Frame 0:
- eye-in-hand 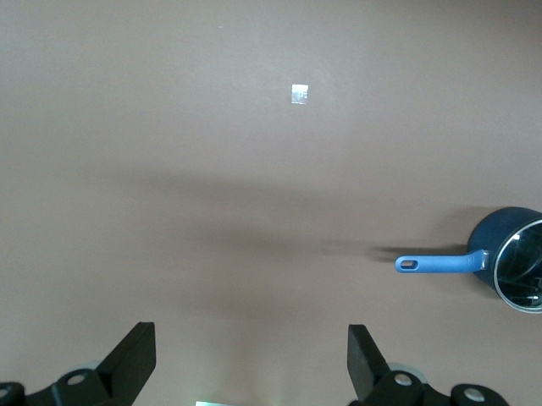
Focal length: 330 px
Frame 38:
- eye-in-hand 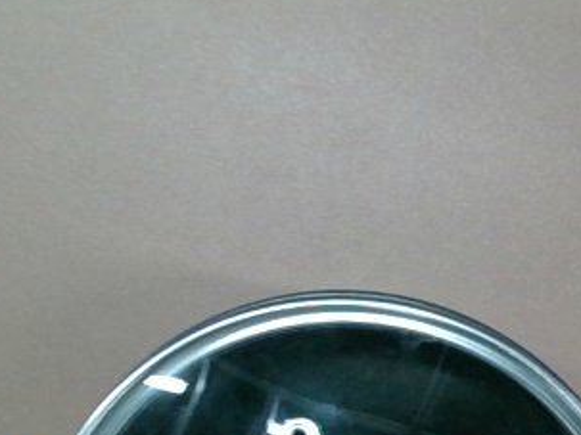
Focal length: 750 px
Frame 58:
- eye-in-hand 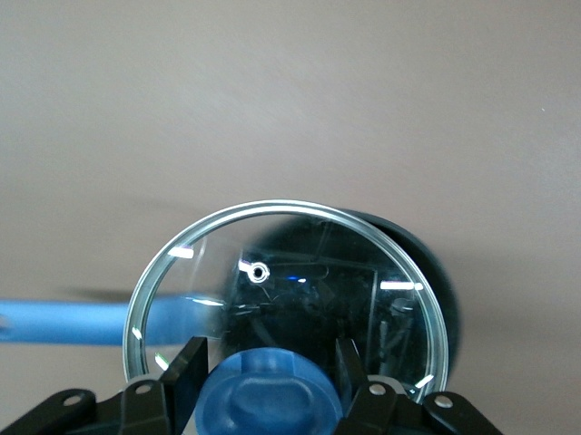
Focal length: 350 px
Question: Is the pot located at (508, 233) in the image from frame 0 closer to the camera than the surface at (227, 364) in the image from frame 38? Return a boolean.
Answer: false

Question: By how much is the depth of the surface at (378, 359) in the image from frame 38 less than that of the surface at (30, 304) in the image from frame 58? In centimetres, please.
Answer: 5.3

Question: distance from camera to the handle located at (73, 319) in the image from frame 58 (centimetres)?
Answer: 24.0

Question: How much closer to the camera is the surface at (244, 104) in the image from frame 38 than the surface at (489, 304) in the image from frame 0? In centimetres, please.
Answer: 35.8

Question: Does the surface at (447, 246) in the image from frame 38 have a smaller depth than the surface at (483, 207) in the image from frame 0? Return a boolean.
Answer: true

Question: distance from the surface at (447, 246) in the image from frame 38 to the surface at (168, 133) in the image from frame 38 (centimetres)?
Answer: 11.4

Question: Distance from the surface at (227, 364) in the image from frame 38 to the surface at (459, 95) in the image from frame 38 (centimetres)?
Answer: 14.2

